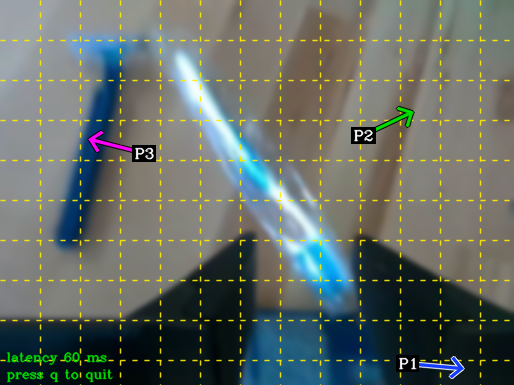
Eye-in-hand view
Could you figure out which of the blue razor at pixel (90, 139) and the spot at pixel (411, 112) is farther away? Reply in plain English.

Given the blue razor at pixel (90, 139) and the spot at pixel (411, 112), the farther one from the lens is the spot at pixel (411, 112).

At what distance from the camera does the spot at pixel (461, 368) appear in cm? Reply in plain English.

The estimated depth of the spot at pixel (461, 368) from the camera is 5.3 cm.

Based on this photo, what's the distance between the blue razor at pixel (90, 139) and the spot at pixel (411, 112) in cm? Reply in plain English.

Going straight from the blue razor at pixel (90, 139) to the spot at pixel (411, 112) covers 19.2 cm.

